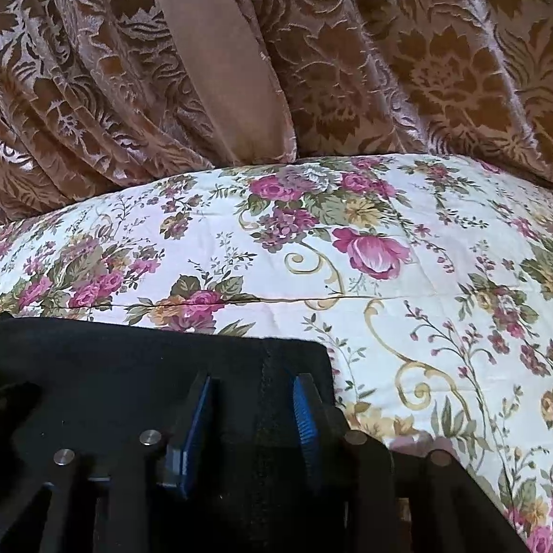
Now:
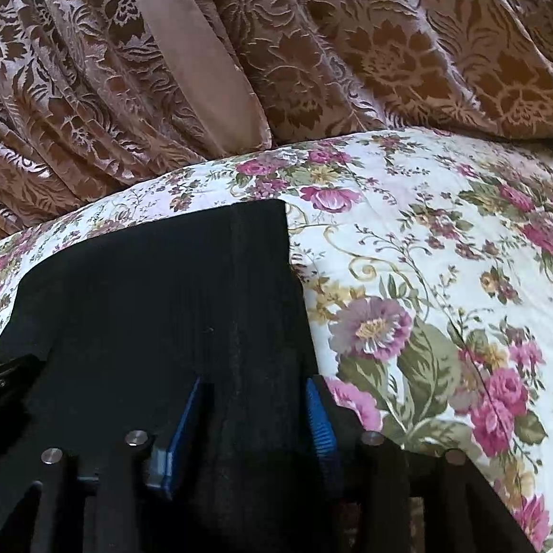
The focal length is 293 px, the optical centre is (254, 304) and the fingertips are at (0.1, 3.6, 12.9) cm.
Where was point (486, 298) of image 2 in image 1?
[544, 430]
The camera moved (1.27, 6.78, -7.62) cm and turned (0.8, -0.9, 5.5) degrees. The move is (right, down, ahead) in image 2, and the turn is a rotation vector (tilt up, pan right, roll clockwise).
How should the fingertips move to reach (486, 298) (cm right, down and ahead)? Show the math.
Same point in image 1: (544, 430)
Lens distortion: too large to triangulate
Depth ≈ 17.1 cm
Right of the camera ≈ 17.7 cm
Down from the camera ≈ -0.5 cm
From the fingertips = (right, down, depth) - fingertips = (17.7, -0.5, 17.1) - (0.1, 3.6, 12.9) = (17.6, -4.1, 4.2) cm
Would the fingertips close on that exact spot? no
